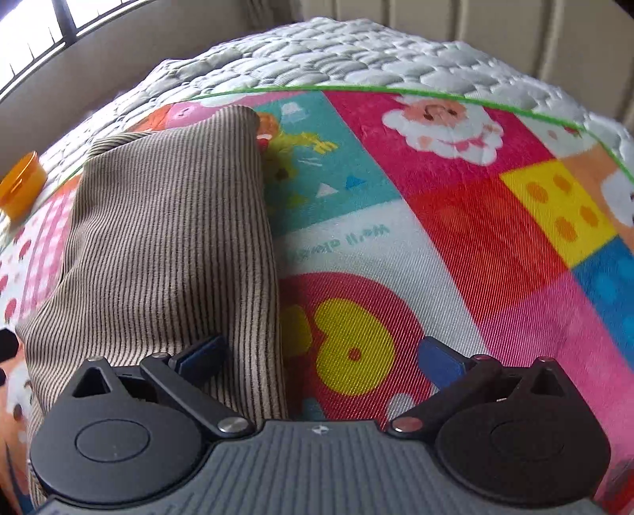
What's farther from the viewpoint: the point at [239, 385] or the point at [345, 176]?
The point at [345, 176], by depth.
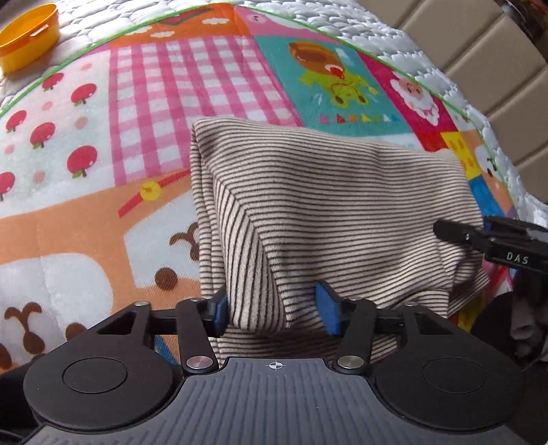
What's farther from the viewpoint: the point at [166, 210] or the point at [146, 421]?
The point at [166, 210], by depth.
